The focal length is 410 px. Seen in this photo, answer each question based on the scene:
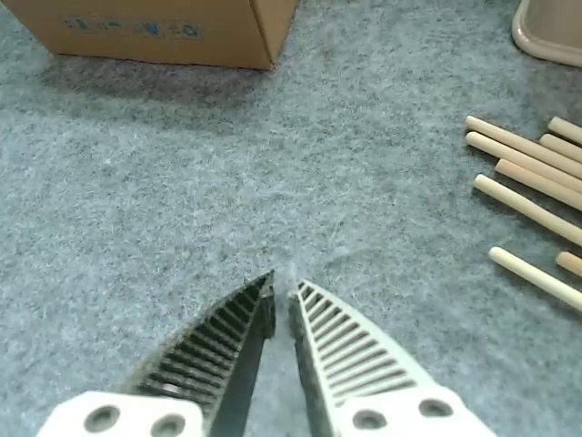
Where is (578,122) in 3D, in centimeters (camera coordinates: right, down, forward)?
(12.2, -3.9, 17.4)

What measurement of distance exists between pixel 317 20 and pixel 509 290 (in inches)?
6.37

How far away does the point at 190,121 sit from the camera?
8.16 inches

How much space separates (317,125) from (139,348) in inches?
4.87

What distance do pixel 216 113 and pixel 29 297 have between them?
12.1 centimetres

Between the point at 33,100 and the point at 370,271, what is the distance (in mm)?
210

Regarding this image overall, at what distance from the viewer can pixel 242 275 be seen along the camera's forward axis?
169 millimetres

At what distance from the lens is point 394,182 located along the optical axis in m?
0.175

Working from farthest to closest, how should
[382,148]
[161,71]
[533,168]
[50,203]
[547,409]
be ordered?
[161,71], [50,203], [382,148], [533,168], [547,409]

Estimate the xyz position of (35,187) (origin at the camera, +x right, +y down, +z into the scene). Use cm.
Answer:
(-12.9, -1.4, 20.9)

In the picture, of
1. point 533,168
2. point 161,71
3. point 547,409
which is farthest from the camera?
point 161,71

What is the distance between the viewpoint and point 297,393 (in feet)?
0.485

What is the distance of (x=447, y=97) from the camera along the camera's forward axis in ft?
0.615

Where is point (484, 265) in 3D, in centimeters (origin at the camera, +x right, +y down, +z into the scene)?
(7.4, 1.9, 15.6)

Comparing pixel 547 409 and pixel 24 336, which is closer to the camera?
pixel 547 409

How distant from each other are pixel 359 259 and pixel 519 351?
63 millimetres

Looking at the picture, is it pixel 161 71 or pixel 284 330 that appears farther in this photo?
pixel 161 71

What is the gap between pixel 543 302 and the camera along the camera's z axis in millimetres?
148

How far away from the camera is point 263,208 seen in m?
0.181

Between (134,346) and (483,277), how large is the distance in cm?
13.9

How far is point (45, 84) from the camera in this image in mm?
237

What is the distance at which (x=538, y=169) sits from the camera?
0.527 ft

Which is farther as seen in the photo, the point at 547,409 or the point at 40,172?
the point at 40,172
